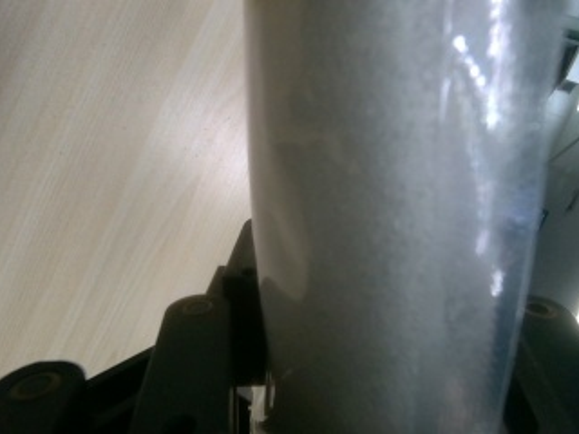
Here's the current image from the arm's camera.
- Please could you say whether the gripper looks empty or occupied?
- Occupied
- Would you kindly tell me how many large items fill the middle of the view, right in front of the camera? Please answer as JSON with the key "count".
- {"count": 1}
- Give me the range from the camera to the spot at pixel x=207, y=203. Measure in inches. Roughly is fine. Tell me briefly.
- Looks like 13 inches.
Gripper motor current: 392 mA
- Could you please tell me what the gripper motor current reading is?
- The gripper motor current reads 392 mA.
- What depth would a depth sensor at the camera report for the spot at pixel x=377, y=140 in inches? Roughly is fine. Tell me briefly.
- Roughly 2 inches.
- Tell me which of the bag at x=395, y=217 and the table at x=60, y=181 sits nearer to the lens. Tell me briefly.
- The bag is nearer the lens.
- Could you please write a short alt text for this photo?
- Shiny plastic-wrapped item above a pale wood-grain surface
